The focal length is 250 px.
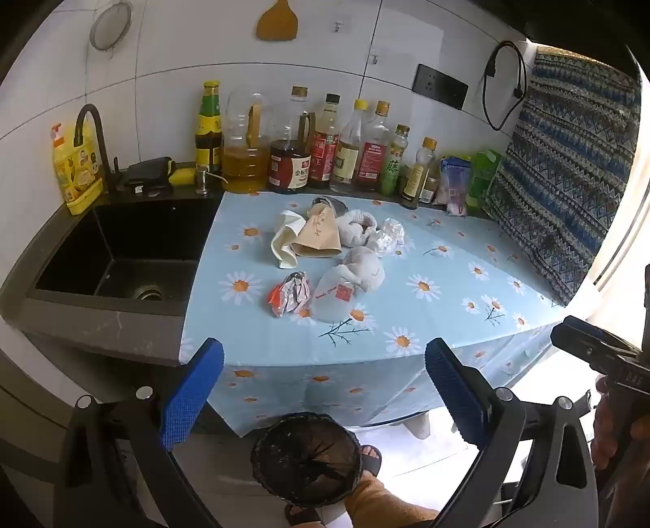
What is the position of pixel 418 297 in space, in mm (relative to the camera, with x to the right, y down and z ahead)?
(155, 44, 401)

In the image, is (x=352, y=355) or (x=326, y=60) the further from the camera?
(x=326, y=60)

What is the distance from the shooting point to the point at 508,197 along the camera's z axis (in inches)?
26.44

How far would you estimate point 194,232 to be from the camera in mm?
565

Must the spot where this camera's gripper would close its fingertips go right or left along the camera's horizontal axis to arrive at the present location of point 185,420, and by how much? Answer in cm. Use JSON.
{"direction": "left", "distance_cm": 5.0}

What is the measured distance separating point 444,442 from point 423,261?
107.1 cm

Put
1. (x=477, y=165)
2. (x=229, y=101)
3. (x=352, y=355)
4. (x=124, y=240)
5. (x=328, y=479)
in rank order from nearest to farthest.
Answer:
(x=352, y=355), (x=229, y=101), (x=328, y=479), (x=124, y=240), (x=477, y=165)

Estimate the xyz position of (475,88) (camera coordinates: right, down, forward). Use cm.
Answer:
(44.3, -54.2, 49.3)

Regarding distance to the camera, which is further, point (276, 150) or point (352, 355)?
point (276, 150)

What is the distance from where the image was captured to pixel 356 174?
0.612m

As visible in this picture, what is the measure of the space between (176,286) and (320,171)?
18.44 inches

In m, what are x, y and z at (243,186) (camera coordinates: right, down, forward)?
(-0.193, -0.199, 0.542)

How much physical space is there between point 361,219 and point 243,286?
240 millimetres

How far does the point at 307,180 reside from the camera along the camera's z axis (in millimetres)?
611

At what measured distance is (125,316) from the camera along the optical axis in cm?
27.2

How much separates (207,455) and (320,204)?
1.058 meters

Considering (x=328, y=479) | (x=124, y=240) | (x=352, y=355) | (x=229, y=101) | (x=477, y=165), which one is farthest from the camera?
(x=477, y=165)

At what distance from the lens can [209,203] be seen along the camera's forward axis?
52.5 cm

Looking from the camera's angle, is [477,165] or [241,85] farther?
[477,165]

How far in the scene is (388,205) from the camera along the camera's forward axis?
0.629m

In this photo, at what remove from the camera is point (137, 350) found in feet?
0.805

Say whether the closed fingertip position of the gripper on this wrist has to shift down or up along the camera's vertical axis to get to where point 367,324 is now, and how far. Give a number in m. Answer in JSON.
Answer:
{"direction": "down", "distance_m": 0.039}

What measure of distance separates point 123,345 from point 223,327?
0.151m

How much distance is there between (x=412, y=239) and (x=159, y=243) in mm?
636

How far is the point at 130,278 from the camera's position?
534 millimetres

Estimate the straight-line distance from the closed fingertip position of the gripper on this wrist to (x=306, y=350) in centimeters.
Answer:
18.4

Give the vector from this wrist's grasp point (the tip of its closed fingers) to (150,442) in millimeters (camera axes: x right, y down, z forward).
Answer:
(-47, 11, -87)
